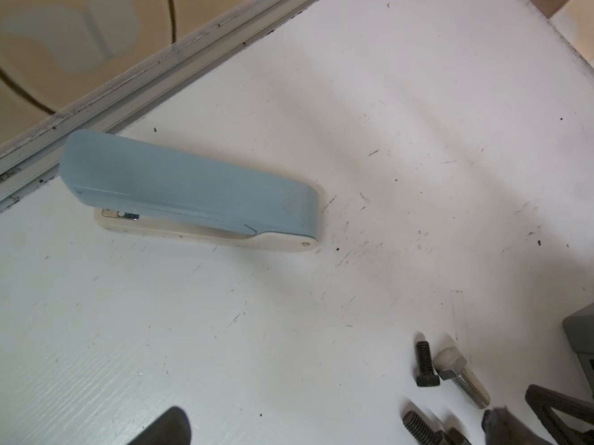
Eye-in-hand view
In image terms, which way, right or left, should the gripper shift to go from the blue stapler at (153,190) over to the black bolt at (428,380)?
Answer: Right.
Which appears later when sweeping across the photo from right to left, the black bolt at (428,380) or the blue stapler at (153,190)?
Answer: The blue stapler.
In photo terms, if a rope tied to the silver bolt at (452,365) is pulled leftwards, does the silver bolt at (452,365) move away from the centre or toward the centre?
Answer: Toward the centre.
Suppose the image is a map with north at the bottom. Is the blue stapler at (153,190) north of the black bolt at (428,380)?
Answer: No.
